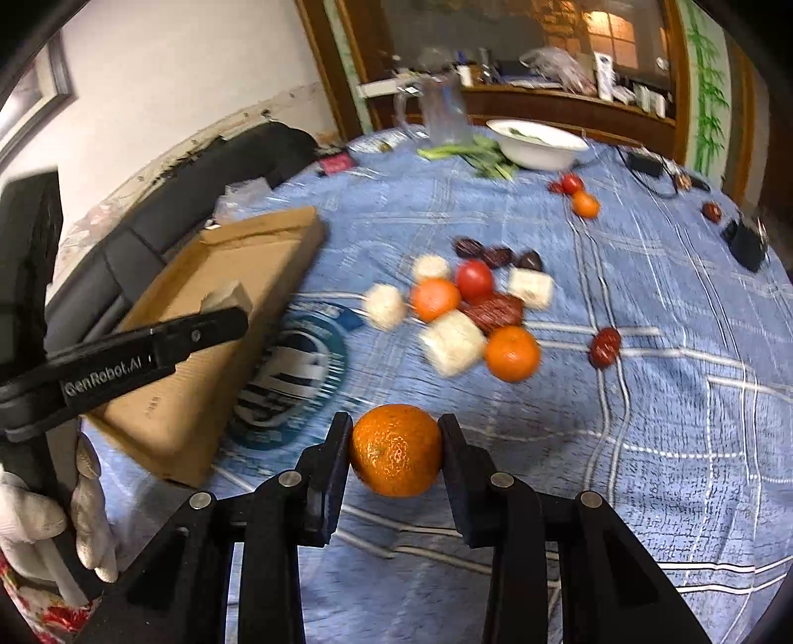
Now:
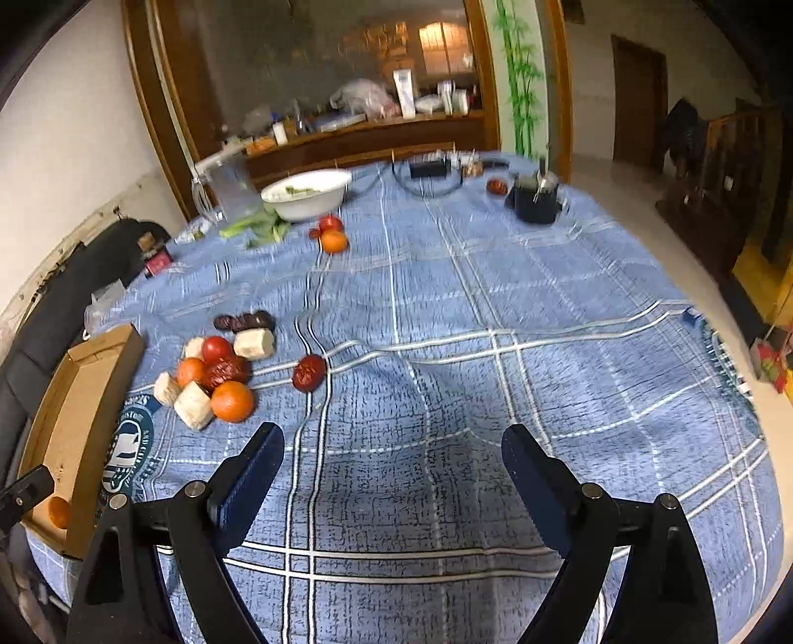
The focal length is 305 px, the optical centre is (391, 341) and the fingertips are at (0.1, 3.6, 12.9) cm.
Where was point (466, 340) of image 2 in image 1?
[728, 366]
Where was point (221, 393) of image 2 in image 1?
[512, 340]
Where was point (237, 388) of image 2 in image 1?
[530, 339]
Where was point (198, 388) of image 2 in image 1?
[470, 323]
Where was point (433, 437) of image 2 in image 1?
[715, 453]
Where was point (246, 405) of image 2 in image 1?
[533, 363]
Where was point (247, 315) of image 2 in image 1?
[506, 250]
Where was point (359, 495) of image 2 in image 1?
[652, 500]
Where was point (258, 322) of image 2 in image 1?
[531, 264]
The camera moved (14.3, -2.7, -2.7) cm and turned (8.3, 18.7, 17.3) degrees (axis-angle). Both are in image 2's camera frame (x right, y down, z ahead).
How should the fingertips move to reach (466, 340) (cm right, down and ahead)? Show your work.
Same point in image 1: (728, 366)
Lens distortion: too large to triangulate
Estimated depth ~ 22.0 cm
Right of the camera = (x - centre x) * depth / focal length = (466 - 391) * 22.0 / 305 = 5.4 cm
Down from the camera = (y - centre y) * depth / focal length = (340 - 341) * 22.0 / 305 = -0.1 cm
Offset = (right, down, depth) - fingertips = (5.4, -0.1, 22.0) - (0.1, 3.6, 12.9) = (5.3, -3.7, 9.1) cm
Would closing now pinch that exact spot? no
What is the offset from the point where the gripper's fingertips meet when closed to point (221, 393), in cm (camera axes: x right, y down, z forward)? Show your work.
Same point in image 1: (512, 340)
Lens distortion: too large to triangulate
Estimated depth ~ 20.3 cm
Right of the camera ~ -12.9 cm
Down from the camera ~ 3.9 cm
Offset = (right, down, depth) - fingertips = (-12.9, 3.9, 20.3) - (0.1, 3.6, 12.9) = (-13.0, 0.3, 7.4) cm
Would closing now pinch that exact spot? no
